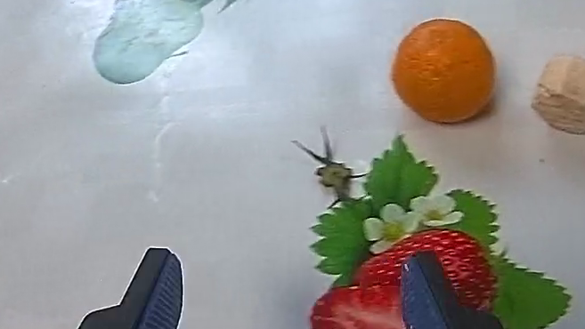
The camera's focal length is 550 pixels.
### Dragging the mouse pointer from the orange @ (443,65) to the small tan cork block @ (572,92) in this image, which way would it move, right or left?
right

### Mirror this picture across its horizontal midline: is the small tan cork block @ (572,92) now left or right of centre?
right

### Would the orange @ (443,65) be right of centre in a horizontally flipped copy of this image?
no

